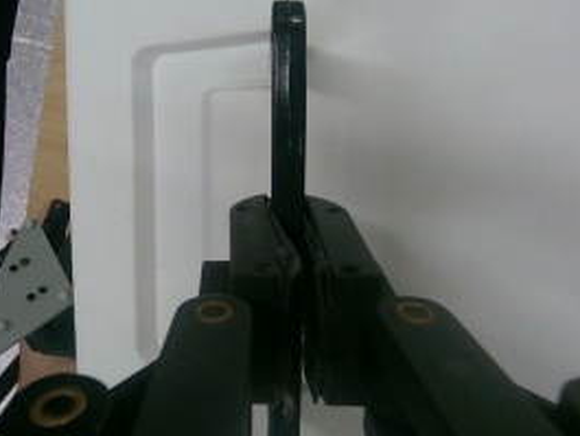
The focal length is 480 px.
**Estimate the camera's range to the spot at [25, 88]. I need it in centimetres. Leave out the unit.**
110.5

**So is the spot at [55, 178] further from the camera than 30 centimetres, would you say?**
yep

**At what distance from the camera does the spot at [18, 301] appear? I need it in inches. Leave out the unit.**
9.9

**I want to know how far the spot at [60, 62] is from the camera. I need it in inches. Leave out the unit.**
15.2

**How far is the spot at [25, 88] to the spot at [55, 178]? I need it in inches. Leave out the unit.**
34.5

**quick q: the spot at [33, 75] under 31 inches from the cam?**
nope

